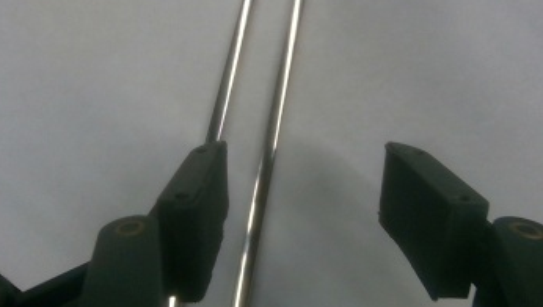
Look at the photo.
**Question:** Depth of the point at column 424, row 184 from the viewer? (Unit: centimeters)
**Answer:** 7.6 centimeters.

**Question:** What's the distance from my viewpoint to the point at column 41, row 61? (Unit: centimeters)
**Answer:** 12.7 centimeters.

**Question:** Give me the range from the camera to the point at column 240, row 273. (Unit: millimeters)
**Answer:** 136 millimeters.

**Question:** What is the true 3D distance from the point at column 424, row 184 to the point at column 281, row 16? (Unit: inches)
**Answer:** 3.4 inches.

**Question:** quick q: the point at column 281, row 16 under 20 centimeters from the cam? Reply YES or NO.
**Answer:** YES.

